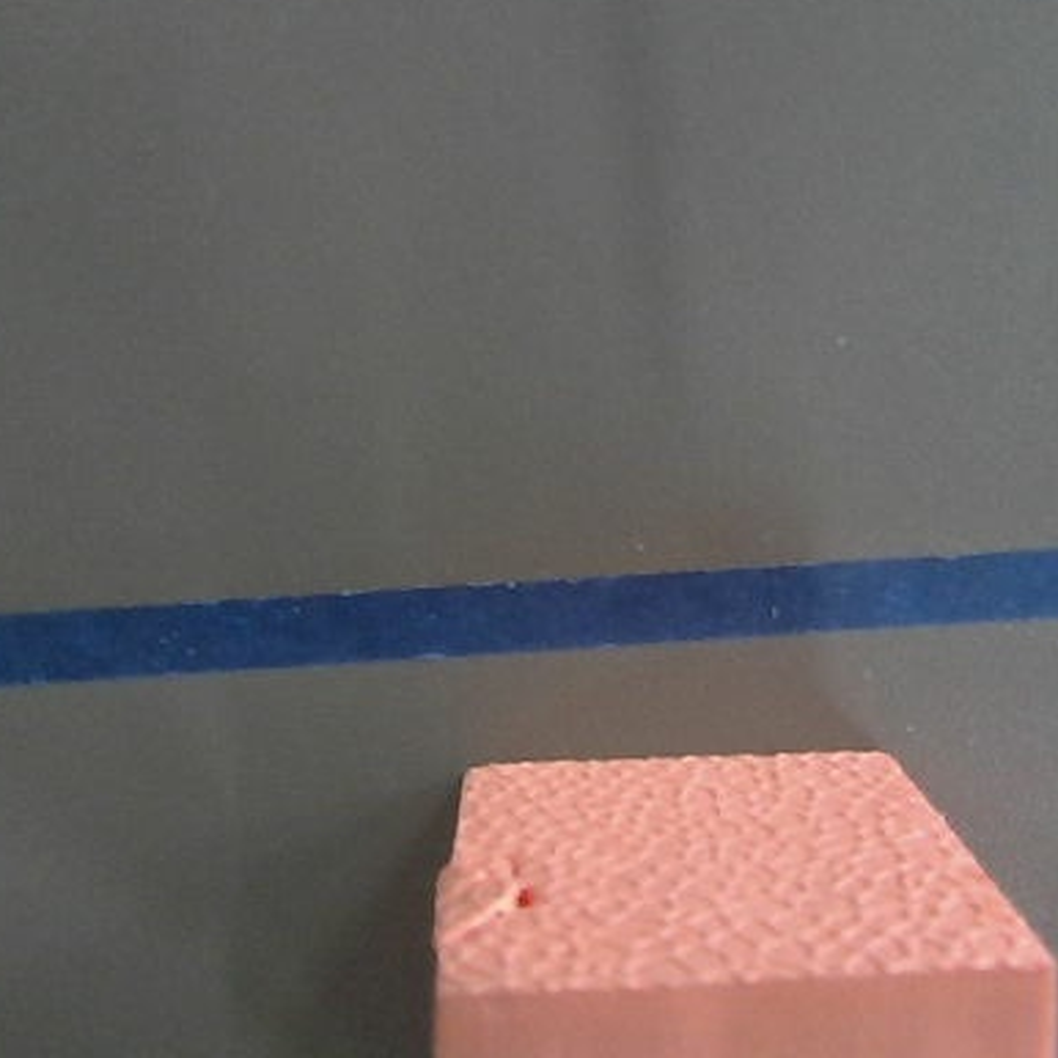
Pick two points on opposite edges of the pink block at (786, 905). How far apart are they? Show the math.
True size ≈ 5.9 cm
Edge pixels: (438, 905), (1009, 905)
Apparent size = 1009 − 438 = 571 px
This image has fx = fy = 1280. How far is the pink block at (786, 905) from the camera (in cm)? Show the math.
Depth = focal length × true size ÷ apparent size = 1280 × 5.9 ÷ 571 = 13.2 cm
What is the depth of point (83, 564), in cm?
17.0
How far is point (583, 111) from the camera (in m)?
0.172
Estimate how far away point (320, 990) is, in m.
0.175
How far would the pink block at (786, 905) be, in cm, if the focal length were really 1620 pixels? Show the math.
Depth = focal length × true size ÷ apparent size = 1620 × 5.9 ÷ 571 = 16.7 cm
